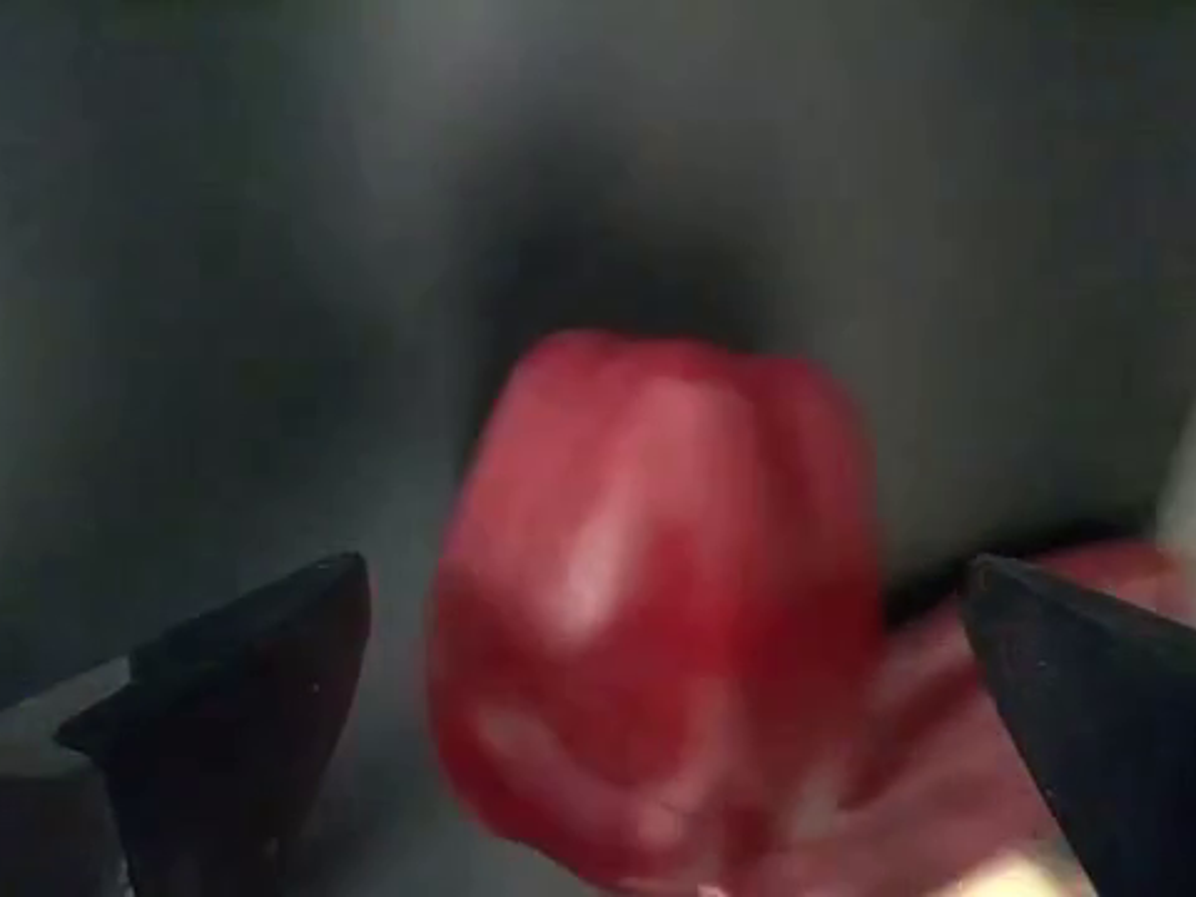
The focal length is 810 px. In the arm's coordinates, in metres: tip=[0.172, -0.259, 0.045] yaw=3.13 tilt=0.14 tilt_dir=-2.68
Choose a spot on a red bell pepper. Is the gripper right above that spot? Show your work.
Red bell pepper: at (649, 599)
Where the gripper would land: (678, 596)
Error right in the image ≈ -0.004 m
Error up in the image ≈ 0.000 m
Image right, in the arm's axes = (cos(yaw), sin(yaw)) = (cos(3.13), sin(3.13)) = (-1.000, 0.012)
Image up, in the arm's axes = (-sin(yaw), cos(yaw)) = (-0.012, -1.000)
Move = error right × image right + error up × image up = -0.004 × (-1.000, 0.012) + 0.000 × (-0.012, -1.000) = (0.004, 0.000) m
Goal = tip + move = (0.172, -0.259) + (0.004, 0.000) = (0.176, -0.259) m
Length of the move = √(0.004² + 0.000²) = 0.004 m
Lined up (within 0.02 m)? 0.004 < 0.02, so yes
